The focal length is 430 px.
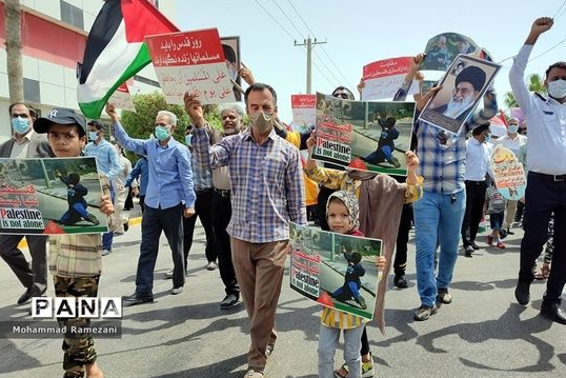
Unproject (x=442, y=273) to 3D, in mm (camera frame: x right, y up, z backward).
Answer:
(1633, -862, -4407)

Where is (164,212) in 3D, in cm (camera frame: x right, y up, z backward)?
(-134, -26, -492)

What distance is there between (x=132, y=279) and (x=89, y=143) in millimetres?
2702

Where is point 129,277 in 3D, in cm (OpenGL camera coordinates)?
(-208, -120, -590)

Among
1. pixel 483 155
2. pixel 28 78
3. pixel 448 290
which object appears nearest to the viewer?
pixel 448 290

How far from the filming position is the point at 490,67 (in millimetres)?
3198

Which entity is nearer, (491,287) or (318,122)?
(318,122)

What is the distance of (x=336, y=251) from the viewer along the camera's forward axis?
8.19ft

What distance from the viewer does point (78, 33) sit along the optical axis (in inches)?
901

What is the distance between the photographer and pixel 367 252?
240cm

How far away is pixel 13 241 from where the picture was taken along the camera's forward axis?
453 cm

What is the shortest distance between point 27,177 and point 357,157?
204 centimetres

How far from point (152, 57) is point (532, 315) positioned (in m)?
4.21

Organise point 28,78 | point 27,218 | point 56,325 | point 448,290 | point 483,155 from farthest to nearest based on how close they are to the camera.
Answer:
point 28,78, point 483,155, point 448,290, point 56,325, point 27,218

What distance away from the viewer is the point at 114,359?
3.36m

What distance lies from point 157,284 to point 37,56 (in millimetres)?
19283

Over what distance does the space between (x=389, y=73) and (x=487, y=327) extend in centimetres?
489

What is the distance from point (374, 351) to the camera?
339 cm

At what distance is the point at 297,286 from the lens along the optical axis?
2.75 m

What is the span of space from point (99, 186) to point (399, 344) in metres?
2.57

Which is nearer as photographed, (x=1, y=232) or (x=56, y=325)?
(x=1, y=232)

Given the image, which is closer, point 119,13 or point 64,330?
point 64,330

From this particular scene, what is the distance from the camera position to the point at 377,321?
3.04m
